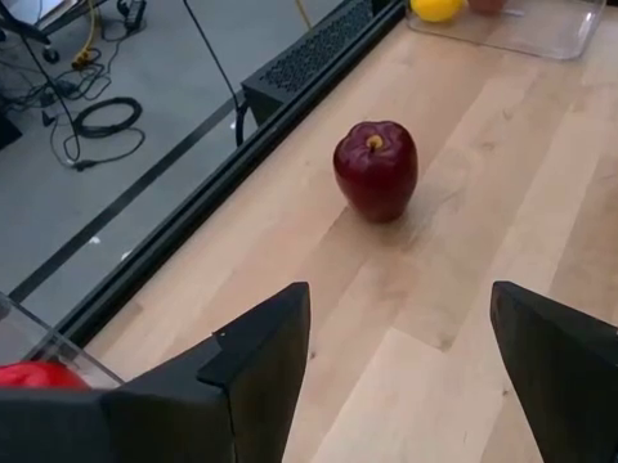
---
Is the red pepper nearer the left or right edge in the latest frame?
left
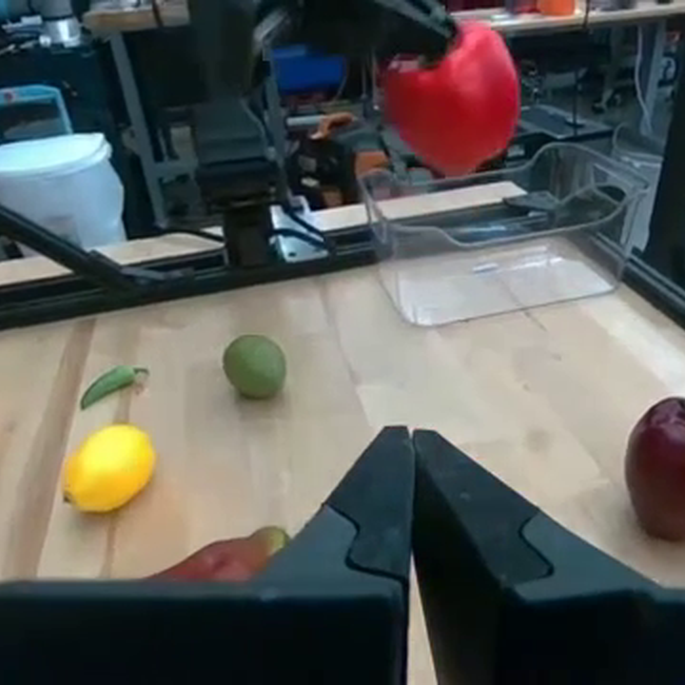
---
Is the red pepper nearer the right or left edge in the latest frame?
right
